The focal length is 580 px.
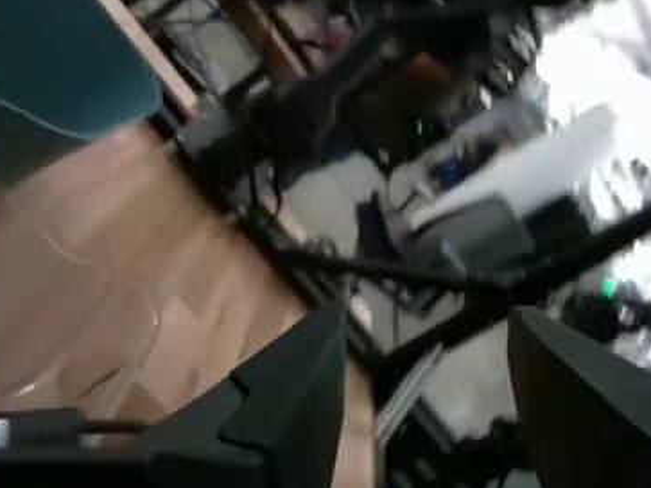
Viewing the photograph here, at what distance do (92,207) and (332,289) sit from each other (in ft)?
1.247

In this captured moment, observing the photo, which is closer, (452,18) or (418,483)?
(452,18)

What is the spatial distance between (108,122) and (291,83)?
10.19 inches

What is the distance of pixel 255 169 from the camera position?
735 millimetres

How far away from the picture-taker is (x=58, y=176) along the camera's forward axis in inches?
19.55

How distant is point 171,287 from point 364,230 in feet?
7.447

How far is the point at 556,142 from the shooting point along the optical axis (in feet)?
15.477

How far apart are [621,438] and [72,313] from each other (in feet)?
1.378

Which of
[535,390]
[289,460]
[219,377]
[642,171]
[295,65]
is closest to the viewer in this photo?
[289,460]

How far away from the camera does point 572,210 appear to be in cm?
493.6

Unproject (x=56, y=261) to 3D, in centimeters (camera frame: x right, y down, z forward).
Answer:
(-19.4, 1.2, 44.2)

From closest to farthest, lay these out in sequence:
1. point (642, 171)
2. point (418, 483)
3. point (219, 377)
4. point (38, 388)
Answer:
point (38, 388), point (219, 377), point (418, 483), point (642, 171)

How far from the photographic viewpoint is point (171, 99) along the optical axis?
726 millimetres

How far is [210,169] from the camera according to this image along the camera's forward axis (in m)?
0.702

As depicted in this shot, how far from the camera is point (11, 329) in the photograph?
378 millimetres

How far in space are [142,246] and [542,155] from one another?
4731 mm

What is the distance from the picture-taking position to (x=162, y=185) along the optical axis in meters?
0.634

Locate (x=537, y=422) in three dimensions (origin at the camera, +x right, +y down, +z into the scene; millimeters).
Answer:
(34, 29, 91)

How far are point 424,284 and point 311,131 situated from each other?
243 millimetres

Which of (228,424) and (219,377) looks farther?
(219,377)

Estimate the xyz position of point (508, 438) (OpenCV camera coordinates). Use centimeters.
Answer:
(28.4, 30.2, 87.9)

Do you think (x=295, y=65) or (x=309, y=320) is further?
(x=295, y=65)

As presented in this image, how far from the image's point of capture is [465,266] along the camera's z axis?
9.094ft
